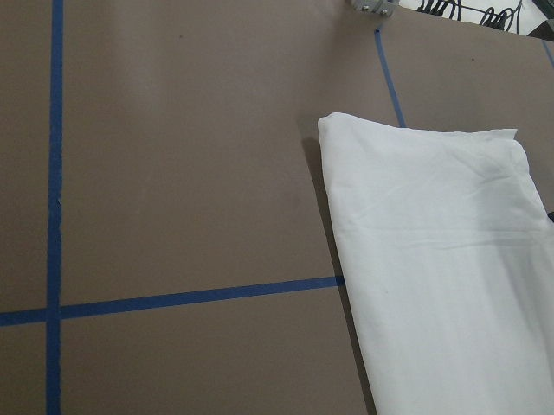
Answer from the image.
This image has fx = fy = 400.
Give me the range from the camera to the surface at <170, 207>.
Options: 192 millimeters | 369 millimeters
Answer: 369 millimeters
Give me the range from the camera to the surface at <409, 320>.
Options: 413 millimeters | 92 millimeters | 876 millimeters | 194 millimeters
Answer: 413 millimeters
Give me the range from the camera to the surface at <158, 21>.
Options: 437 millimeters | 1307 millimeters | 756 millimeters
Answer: 437 millimeters
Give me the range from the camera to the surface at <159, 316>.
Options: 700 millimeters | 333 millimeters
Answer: 333 millimeters
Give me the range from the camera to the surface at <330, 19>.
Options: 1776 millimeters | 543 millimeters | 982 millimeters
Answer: 543 millimeters
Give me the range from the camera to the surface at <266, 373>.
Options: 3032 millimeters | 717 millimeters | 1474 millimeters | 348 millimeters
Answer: 348 millimeters
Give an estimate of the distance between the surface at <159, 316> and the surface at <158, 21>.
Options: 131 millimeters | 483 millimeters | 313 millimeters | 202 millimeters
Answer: 313 millimeters
